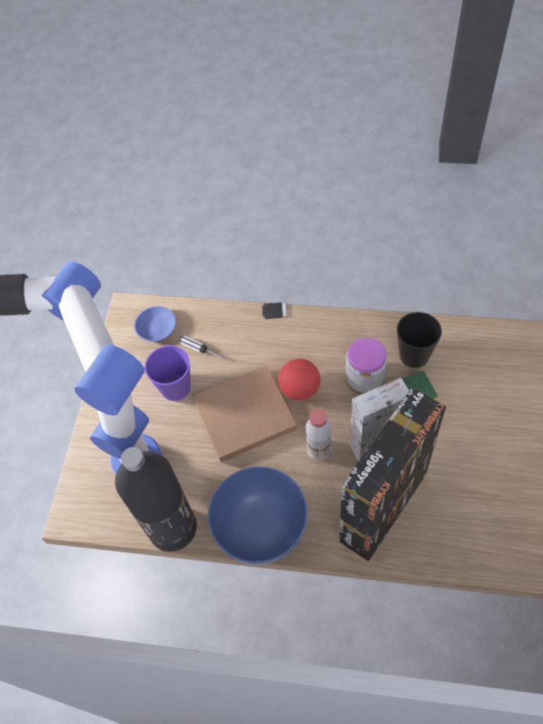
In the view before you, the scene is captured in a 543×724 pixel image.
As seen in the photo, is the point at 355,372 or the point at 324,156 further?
the point at 324,156

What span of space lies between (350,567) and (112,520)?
43.0cm

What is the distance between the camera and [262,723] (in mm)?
1273

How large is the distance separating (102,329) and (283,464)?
1.414 feet

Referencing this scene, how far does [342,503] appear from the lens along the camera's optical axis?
3.595 feet

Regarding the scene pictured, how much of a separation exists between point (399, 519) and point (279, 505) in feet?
0.692

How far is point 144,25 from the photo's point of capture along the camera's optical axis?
134.49 inches

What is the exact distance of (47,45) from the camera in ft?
11.113

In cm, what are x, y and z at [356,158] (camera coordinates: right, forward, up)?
(33.5, 288.7, 80.2)

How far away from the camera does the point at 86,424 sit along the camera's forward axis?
141.7cm

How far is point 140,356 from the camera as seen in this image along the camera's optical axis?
1.488m

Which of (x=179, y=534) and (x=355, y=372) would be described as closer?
(x=179, y=534)

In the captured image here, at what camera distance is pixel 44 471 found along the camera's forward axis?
2.290 m

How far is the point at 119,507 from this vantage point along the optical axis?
132.6cm

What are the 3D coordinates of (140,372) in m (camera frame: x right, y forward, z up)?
(-0.189, 1.060, -0.015)

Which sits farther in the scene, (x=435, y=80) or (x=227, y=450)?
(x=435, y=80)

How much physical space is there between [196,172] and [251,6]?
3.516 feet
